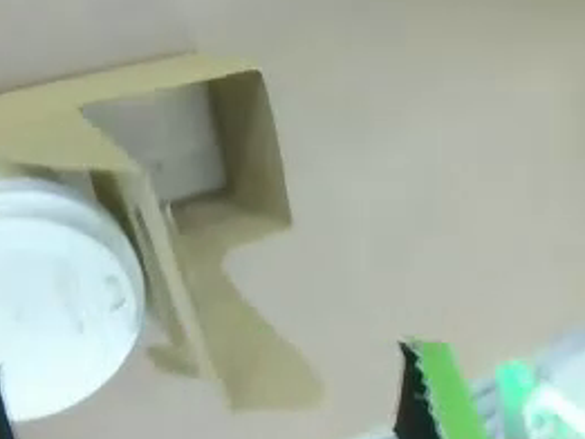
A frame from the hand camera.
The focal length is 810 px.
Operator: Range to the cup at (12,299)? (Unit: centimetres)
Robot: 25.0 cm
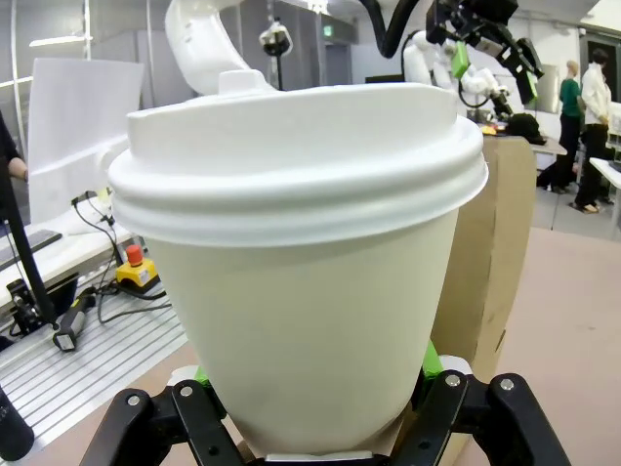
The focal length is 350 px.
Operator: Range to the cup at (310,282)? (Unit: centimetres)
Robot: 6.0 cm
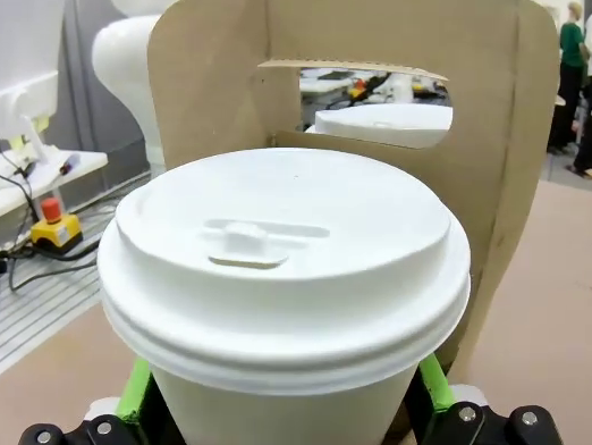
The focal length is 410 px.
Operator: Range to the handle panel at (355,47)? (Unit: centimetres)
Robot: 13.2 cm
